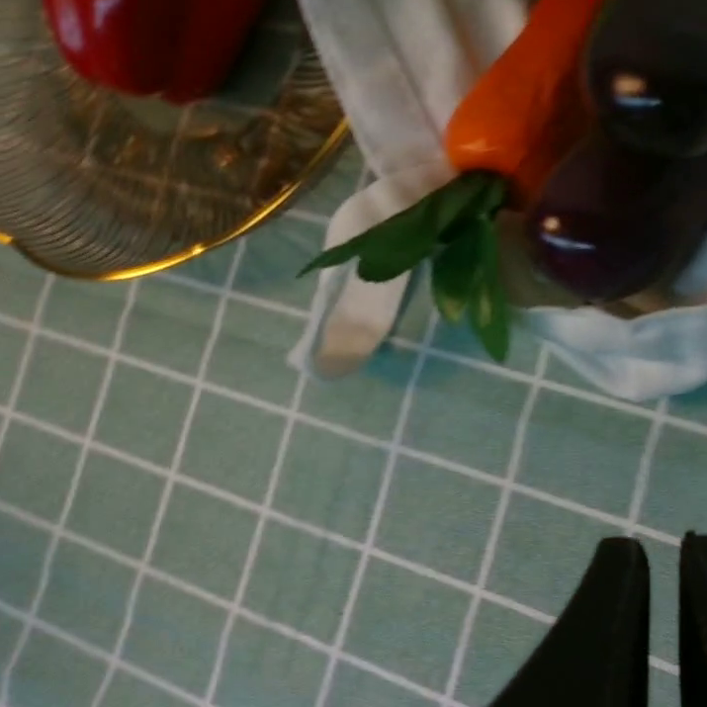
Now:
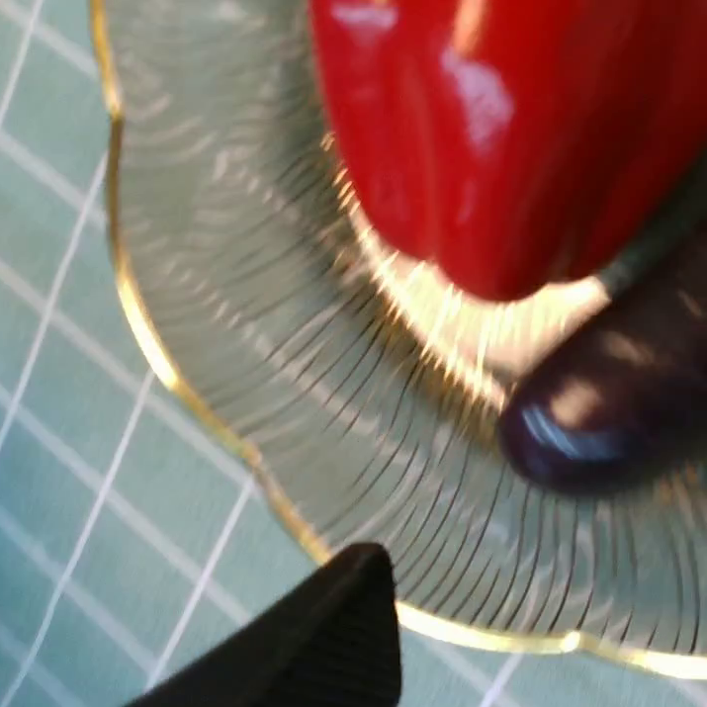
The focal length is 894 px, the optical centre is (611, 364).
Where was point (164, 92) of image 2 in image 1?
out of view
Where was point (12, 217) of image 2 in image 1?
out of view
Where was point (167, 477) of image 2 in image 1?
out of view
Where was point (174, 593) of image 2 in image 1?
out of view
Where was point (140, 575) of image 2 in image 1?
out of view
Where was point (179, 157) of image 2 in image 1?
out of view
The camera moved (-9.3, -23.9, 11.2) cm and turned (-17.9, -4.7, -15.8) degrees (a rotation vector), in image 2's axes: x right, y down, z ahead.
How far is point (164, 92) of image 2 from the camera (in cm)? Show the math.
Same point in image 1: out of view, so can't triangulate
Depth by eye: about 22.0 cm
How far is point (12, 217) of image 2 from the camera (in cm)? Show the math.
Same point in image 1: out of view, so can't triangulate
Depth by eye: about 25.2 cm
